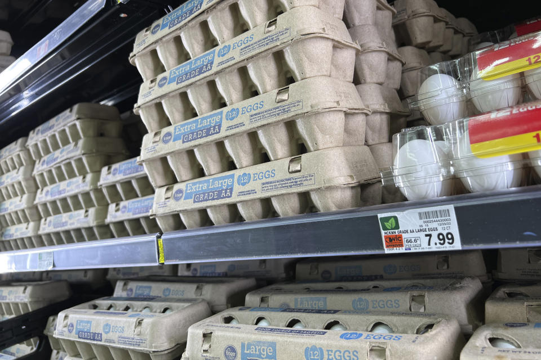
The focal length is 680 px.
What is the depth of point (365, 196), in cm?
80.2
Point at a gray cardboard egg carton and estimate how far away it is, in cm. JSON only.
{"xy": [382, 297], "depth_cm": 77.1}
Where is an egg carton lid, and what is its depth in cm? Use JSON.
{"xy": [252, 120], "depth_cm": 81.7}
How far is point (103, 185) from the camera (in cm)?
116.8
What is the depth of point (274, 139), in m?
0.809
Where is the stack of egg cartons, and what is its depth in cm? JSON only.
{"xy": [75, 171], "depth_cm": 123.9}
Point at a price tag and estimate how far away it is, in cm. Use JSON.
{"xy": [420, 230], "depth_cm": 63.9}
